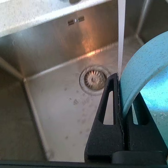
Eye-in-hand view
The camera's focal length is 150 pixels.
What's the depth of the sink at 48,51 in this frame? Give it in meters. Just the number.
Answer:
0.515
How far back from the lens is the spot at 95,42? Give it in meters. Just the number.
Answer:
0.565
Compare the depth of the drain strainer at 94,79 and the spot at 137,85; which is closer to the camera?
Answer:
spot at 137,85
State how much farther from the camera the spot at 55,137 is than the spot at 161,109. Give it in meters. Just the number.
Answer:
0.352
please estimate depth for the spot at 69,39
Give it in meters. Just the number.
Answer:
0.509
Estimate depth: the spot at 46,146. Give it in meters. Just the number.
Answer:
0.490
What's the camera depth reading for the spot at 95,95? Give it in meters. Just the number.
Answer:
0.553
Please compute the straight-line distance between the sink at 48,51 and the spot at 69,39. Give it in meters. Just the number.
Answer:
0.079
